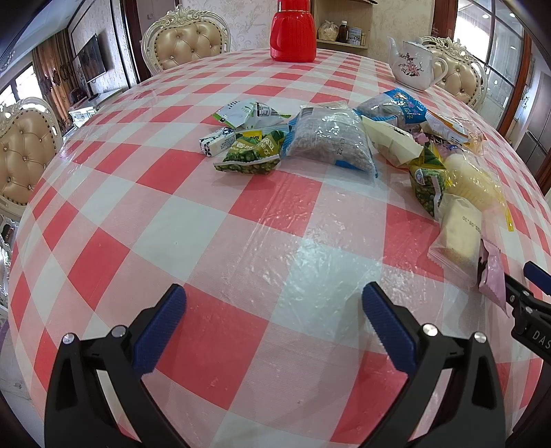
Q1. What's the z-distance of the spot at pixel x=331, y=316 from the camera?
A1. approximately 10.7 centimetres

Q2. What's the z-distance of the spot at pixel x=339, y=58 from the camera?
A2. approximately 56.5 centimetres

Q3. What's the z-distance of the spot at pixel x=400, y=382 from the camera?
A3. approximately 8.0 centimetres

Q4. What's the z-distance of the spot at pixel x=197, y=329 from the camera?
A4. approximately 10.3 centimetres

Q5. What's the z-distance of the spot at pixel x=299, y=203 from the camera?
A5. approximately 15.4 centimetres

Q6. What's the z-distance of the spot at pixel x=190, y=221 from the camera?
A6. approximately 14.5 centimetres

